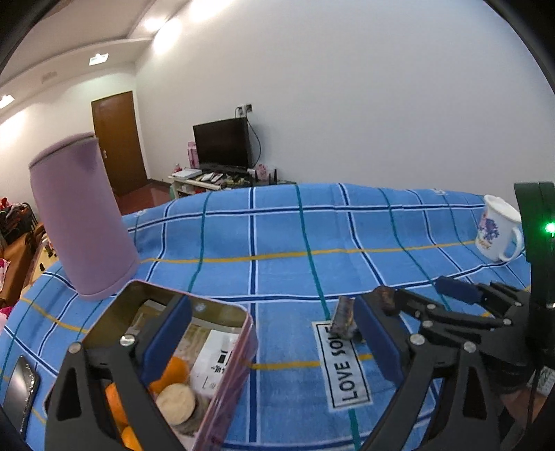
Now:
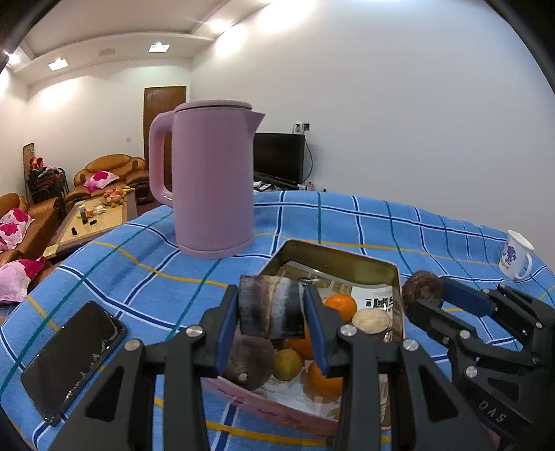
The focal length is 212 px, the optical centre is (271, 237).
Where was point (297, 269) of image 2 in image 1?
[153, 309]
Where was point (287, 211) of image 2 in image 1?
[171, 227]
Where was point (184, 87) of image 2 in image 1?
[130, 92]
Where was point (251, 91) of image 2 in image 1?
[193, 84]
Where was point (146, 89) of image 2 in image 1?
[93, 103]
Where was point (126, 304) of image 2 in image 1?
[38, 355]
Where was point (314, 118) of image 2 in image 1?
[257, 98]
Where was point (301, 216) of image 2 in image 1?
[185, 230]
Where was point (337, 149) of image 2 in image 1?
[283, 125]
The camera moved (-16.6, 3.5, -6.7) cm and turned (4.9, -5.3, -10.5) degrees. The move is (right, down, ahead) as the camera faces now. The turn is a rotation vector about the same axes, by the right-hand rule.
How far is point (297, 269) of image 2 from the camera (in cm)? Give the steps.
In image 1: (153, 309)
Lens distortion: too large to triangulate
Depth ≈ 28.1 cm
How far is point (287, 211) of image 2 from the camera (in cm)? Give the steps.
In image 1: (171, 227)
Lens distortion: too large to triangulate
Depth ≈ 41.2 cm
